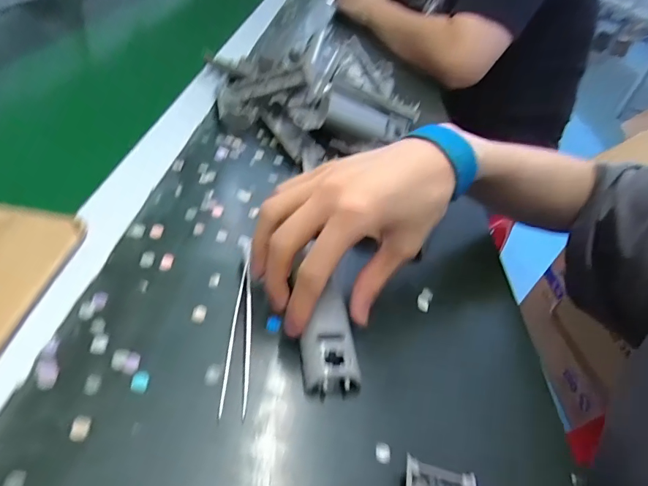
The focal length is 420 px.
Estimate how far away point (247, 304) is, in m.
0.248
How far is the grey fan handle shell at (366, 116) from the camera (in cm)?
46.4
